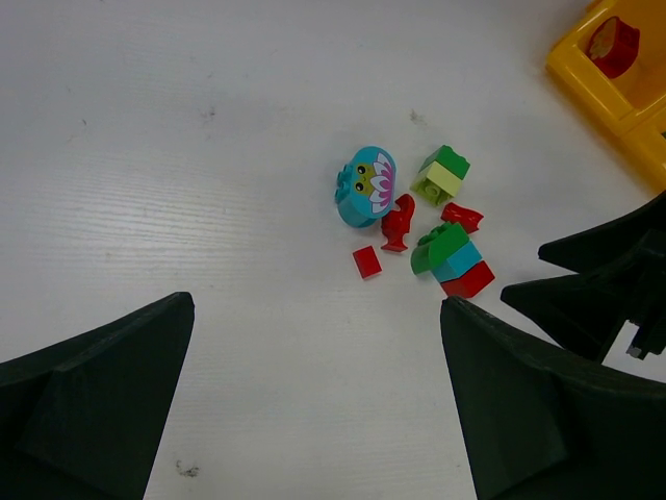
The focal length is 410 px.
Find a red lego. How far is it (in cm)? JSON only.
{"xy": [396, 221], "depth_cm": 34.4}
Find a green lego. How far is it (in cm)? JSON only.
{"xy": [447, 239], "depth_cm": 34.0}
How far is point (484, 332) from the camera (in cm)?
10.7
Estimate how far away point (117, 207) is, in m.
0.30
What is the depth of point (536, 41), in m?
0.47
